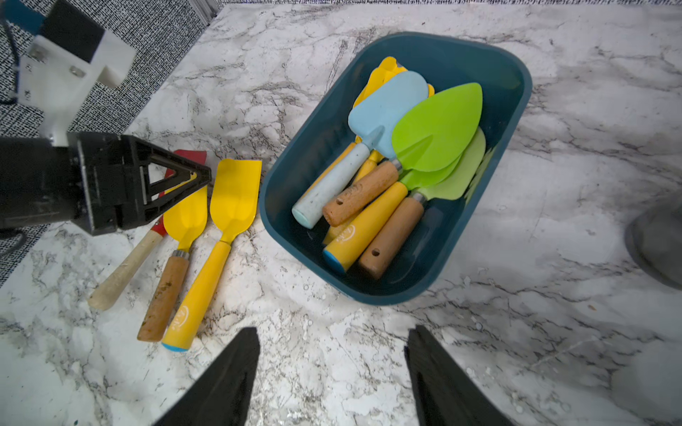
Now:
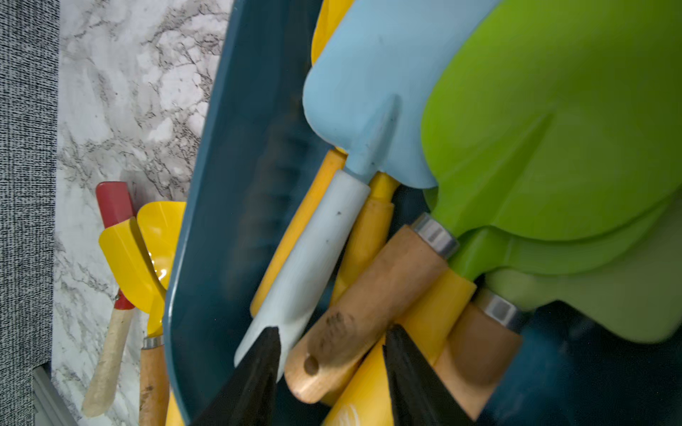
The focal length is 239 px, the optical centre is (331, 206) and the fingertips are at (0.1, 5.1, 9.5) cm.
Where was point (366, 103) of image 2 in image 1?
[371, 126]
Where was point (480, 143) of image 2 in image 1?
[411, 142]
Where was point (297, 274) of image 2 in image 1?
[336, 174]
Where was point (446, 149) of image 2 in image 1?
[400, 143]
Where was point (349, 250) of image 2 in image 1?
[359, 171]
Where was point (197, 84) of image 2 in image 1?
[275, 114]
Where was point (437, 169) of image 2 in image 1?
[397, 149]
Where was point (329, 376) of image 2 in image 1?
[347, 206]
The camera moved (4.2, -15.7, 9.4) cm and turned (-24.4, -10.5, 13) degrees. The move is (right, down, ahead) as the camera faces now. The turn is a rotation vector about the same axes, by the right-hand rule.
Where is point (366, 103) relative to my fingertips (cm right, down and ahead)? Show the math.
Same point in image 1: (371, 126)
Lens distortion: small
Corrected for the turn = (371, 126) rotated by (24.4, 10.5, -13) degrees = (398, -42)
Disparity in y = -42 - 103 = -145 px
Pixels from centre = -42 - 206 = -248 px
Depth = (focal length * move down - pixels from centre * move ahead) / disparity = (239 * (-15.7) - (-248) * 9.4) / (-145) = (-3752.3 - (-2331.2)) / (-145) = -1421.1 / (-145) = 9.8 cm
Right of the camera ≈ 1.4 cm
Down from the camera ≈ -3.9 cm
From the fingertips = (right, down, depth) - fingertips = (1.4, -3.9, 9.8) - (0.1, 5.1, 9.5) = (1.3, -9.0, 0.3) cm
Between the fingers? no
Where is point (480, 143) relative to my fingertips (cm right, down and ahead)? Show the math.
Same point in image 1: (411, 142)
Lens distortion: small
Corrected for the turn = (411, 142) rotated by (24.4, 10.5, -13) degrees = (458, -36)
Disparity in y = -36 - 143 = -179 px
Pixels from centre = -36 - 206 = -242 px
Depth = (focal length * move down - pixels from centre * move ahead) / disparity = (239 * (-15.7) - (-242) * 9.4) / (-179) = (-3752.3 - (-2274.8)) / (-179) = -1477.5 / (-179) = 8.3 cm
Right of the camera ≈ 5.2 cm
Down from the camera ≈ -2.0 cm
From the fingertips = (right, down, depth) - fingertips = (5.2, -2.0, 8.3) - (0.1, 5.1, 9.5) = (5.1, -7.1, -1.2) cm
Between the fingers? no
